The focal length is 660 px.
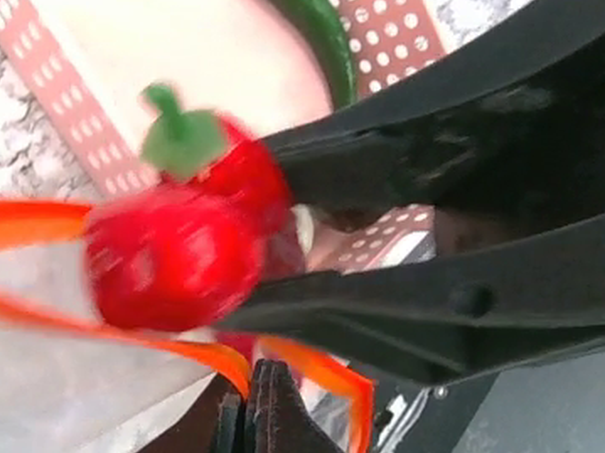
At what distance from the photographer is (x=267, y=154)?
0.17m

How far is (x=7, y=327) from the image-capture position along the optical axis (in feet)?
1.03

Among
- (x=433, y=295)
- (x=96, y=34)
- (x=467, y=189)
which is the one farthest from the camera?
(x=96, y=34)

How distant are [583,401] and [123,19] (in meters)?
0.52

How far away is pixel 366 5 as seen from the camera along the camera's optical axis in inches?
16.67

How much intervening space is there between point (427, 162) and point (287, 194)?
0.137 feet

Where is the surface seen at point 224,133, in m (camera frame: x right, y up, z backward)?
(-0.018, 0.021, -0.153)

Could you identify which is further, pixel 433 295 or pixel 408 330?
pixel 408 330

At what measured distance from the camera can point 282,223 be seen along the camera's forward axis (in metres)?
0.18

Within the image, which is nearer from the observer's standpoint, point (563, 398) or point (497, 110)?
point (497, 110)

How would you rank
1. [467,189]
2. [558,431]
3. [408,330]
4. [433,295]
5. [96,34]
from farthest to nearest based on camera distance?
[558,431]
[96,34]
[467,189]
[408,330]
[433,295]

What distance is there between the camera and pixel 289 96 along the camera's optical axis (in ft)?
1.40

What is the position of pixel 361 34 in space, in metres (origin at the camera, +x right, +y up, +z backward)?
(0.037, 0.121, -0.434)

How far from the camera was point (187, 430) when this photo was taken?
9.7cm

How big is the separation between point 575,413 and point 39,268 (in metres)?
0.50

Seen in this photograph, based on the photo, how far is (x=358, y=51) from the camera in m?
0.44

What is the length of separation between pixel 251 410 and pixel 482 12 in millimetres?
518

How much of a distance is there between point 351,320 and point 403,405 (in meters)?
0.32

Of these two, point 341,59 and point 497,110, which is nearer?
point 497,110

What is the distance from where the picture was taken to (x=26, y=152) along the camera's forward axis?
32.8 cm

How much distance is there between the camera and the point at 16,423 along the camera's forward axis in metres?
0.31

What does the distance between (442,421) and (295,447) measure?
17.09 inches

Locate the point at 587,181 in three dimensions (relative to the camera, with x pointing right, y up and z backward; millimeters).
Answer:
(66, 10, -156)
